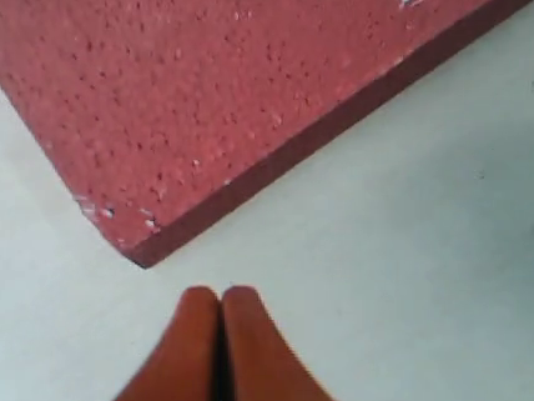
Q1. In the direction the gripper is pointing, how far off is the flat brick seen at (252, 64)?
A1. 0.085 m

